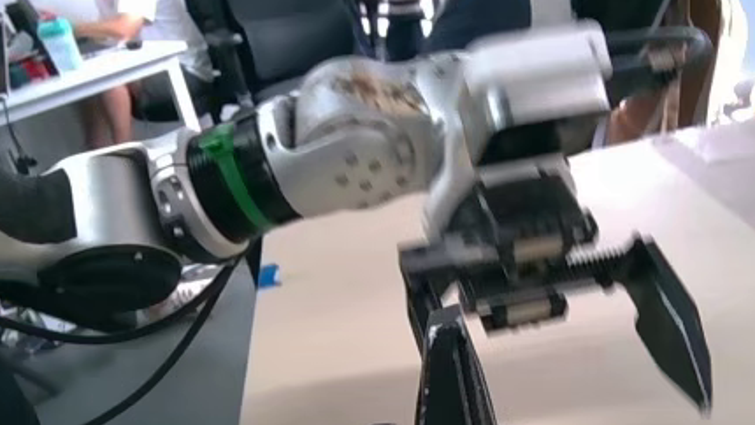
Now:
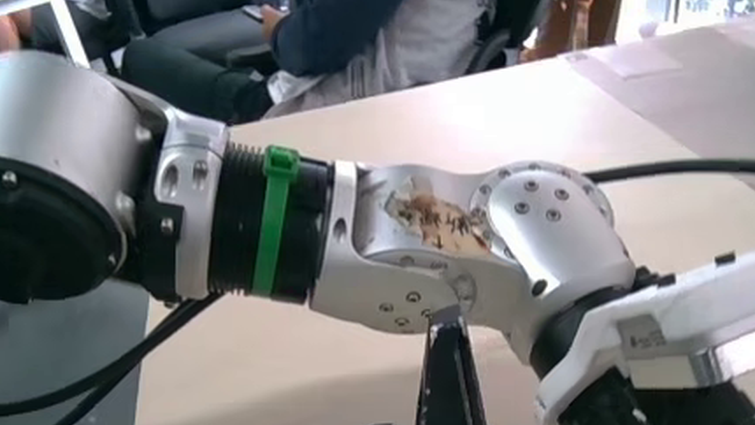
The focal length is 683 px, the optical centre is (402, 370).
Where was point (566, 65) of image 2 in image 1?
[651, 149]
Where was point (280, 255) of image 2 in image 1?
moved
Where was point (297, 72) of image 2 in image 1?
hidden
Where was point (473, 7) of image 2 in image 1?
hidden
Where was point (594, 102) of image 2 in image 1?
[678, 190]
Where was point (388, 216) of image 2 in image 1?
hidden
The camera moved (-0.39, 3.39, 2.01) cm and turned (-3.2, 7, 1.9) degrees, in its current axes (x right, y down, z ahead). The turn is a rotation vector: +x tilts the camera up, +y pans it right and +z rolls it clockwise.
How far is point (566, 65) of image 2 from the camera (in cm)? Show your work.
In image 1: (651, 149)
Lens distortion: small
With the camera's turn undone = (651, 149) rotated by (3.2, -7, -1.9) degrees = (556, 108)
Parallax in y = 108 - 65 = 43 px
Pixels from centre = 108 - 370 = -262 px
Depth = (focal length * move down - pixels from centre * move ahead) / parallax = (683 * 3.39 - (-262) * 2.01) / 43 = (2315.37 - (-526.62)) / 43 = 2841.99 / 43 = 66.1 cm
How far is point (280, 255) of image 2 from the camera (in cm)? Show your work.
In image 1: it moved, so can't triangulate
Estimated depth ~ 24.1 cm
